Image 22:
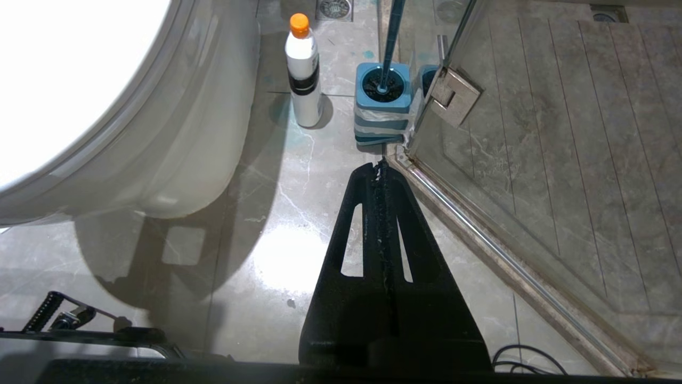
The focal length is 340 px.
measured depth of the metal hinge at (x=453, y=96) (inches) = 18
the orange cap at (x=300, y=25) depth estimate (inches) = 21
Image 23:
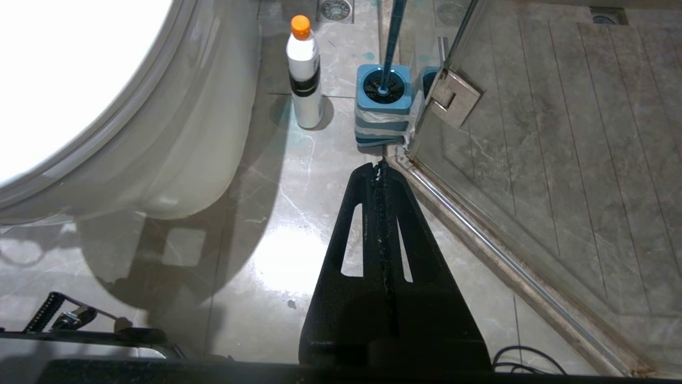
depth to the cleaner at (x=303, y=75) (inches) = 24
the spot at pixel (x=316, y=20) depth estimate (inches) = 35
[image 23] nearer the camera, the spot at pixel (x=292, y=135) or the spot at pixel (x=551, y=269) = spot at pixel (x=551, y=269)
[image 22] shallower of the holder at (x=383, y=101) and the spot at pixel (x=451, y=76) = spot at pixel (x=451, y=76)
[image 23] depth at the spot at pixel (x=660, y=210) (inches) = 14
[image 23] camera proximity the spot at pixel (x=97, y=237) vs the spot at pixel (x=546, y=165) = spot at pixel (x=546, y=165)
